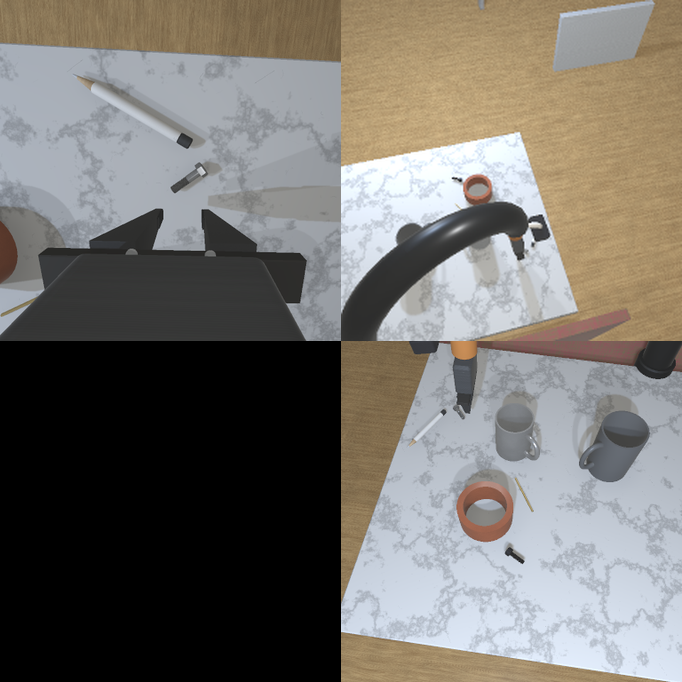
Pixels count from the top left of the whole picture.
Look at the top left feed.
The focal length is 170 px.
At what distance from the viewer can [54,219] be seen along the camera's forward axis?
199 millimetres

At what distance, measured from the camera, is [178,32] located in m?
0.829

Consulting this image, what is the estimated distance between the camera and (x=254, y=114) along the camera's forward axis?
0.145 metres

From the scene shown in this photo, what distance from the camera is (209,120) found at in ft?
0.502

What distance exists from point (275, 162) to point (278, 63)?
8.6cm

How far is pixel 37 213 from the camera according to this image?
0.202 meters

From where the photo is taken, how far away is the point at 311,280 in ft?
0.527

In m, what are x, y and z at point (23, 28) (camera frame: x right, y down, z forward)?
(-0.718, -0.711, 0.963)

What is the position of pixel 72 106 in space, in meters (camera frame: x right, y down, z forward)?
(-0.089, -0.060, 0.174)

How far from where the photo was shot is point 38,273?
21.6 centimetres

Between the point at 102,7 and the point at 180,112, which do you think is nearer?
the point at 180,112

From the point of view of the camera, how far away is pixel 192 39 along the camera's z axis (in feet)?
2.695

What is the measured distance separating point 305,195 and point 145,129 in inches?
6.52

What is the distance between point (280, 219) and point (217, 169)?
0.080 meters

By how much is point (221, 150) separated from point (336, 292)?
195 mm
